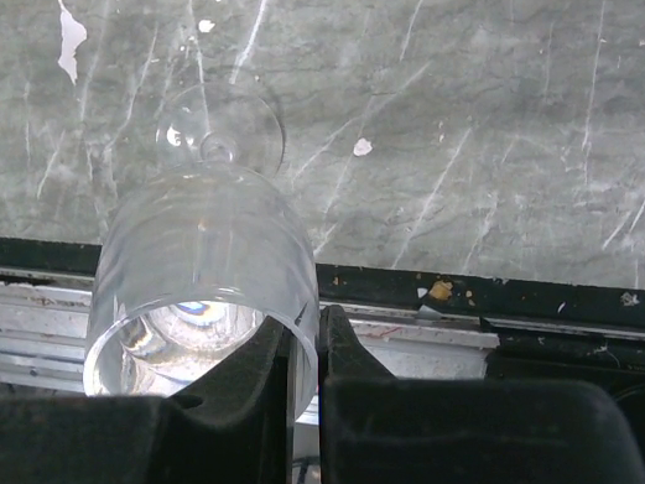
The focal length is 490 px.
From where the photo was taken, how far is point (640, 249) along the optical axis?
0.872 feet

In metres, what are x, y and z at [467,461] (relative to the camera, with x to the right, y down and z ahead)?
(0.009, 0.014, 0.031)

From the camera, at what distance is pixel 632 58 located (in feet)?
0.77

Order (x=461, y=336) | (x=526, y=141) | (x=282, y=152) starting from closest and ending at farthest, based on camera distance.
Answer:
1. (x=526, y=141)
2. (x=282, y=152)
3. (x=461, y=336)

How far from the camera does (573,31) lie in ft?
0.77

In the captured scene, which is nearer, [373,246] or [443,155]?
[443,155]

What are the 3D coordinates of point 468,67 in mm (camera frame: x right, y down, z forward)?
(75, -90, 249)

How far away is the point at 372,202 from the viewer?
11.14 inches

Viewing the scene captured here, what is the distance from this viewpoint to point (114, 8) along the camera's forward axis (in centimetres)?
27.0

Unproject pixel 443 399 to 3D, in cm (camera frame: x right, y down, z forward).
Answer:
(0.9, 1.1, 3.4)

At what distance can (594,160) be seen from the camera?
254 millimetres

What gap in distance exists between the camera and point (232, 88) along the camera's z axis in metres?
0.27

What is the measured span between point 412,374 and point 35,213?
27.2 cm

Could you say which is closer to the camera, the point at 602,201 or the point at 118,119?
the point at 602,201

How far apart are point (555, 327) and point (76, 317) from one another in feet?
1.07

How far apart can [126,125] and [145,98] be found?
0.070 feet

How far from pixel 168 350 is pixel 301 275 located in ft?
0.17

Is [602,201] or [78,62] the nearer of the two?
[602,201]

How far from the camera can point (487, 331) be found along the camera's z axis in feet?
0.99

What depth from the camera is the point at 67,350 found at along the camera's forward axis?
1.189ft

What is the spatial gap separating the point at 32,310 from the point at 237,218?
10.95 inches

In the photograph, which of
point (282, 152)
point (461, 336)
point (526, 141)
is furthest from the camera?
point (461, 336)

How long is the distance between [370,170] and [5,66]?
0.740 feet
